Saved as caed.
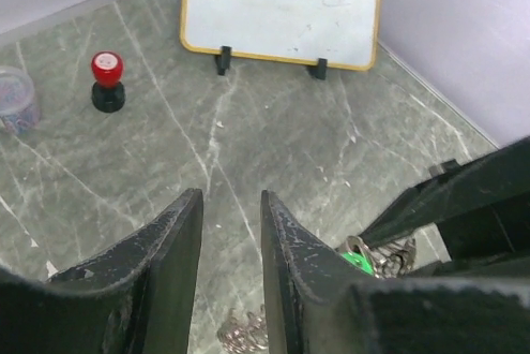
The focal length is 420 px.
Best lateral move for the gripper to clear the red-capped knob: right.
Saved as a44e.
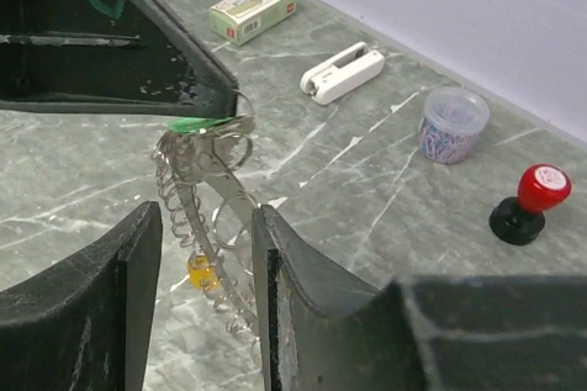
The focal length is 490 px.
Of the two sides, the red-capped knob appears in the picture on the right.
